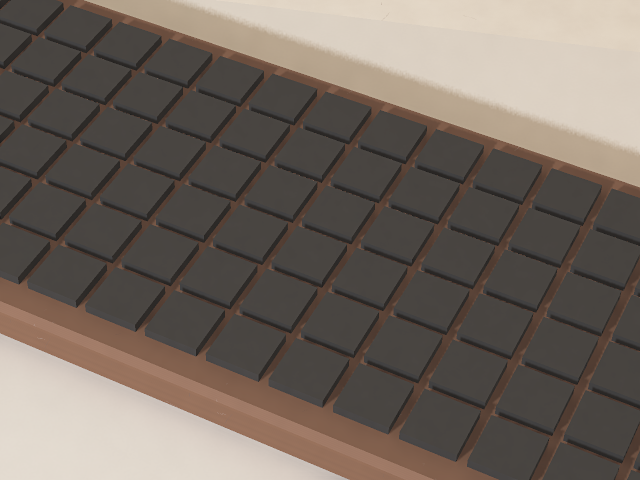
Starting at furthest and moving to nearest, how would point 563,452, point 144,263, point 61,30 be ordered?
point 61,30
point 144,263
point 563,452

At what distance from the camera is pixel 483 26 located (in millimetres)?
2051

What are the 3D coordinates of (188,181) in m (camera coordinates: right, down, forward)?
(-0.039, -0.017, 0.467)

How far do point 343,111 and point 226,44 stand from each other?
68 mm

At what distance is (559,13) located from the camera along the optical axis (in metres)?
2.073

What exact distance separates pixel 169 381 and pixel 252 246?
0.050 meters

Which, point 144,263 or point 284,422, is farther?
point 144,263

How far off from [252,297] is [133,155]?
0.071 meters

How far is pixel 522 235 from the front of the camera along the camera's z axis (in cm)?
45.1

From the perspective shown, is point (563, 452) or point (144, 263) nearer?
point (563, 452)

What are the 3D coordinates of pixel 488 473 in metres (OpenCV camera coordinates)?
(0.043, 0.059, 0.396)

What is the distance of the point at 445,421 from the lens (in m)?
0.404

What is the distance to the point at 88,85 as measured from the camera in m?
0.494

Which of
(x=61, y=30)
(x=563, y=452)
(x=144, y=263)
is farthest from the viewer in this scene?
(x=61, y=30)

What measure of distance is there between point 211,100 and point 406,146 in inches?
2.50

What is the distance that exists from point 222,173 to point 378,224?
5.0 centimetres

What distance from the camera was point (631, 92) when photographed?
0.522 metres

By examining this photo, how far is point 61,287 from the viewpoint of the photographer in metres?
0.434

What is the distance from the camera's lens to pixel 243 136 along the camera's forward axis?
0.478 m

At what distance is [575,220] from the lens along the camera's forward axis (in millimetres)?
458

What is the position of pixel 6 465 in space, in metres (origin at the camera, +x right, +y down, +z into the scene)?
(-0.083, 0.060, 0.413)

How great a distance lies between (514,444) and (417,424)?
0.025 metres
